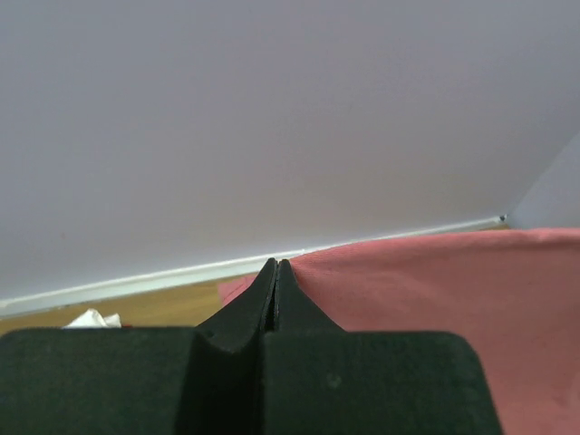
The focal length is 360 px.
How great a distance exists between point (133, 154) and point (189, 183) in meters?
0.092

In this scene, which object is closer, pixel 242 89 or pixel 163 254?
pixel 242 89

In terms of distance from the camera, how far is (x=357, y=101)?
1.716 ft

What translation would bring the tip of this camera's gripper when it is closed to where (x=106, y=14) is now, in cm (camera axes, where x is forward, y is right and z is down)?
(20.5, -18.1, -22.7)

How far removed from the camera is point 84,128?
17.01 inches

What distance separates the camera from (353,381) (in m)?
0.031

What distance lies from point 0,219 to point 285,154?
0.416m

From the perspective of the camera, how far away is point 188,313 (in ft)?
2.022

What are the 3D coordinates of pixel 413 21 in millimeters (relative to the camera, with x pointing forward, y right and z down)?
(455, 157, -260)

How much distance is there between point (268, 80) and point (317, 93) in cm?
7.5

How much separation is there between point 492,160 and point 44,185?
0.793 metres

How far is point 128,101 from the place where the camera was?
1.389ft

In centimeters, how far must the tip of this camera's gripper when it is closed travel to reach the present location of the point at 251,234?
52.7

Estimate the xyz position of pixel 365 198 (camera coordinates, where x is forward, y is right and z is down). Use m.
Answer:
(0.693, 0.143, -0.047)

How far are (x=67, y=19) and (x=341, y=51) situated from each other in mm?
307

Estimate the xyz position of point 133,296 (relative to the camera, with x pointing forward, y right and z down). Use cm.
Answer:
(62.4, -28.1, 13.2)

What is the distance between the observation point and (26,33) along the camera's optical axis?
1.136ft

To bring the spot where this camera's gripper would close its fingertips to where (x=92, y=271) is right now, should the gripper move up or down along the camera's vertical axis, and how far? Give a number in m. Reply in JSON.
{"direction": "down", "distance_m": 0.069}

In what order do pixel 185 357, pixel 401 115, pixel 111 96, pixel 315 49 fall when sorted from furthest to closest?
1. pixel 401 115
2. pixel 315 49
3. pixel 111 96
4. pixel 185 357

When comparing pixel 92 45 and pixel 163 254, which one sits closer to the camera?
pixel 92 45

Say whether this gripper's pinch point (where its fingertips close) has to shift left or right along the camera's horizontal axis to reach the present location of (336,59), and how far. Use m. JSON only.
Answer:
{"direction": "right", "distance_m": 0.065}

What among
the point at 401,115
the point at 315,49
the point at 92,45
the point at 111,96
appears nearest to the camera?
the point at 92,45

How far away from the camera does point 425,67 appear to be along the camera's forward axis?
20.20 inches

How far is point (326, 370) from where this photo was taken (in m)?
0.031

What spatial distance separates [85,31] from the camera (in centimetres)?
35.9

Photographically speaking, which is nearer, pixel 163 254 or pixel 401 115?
pixel 401 115

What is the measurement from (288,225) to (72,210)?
0.359m
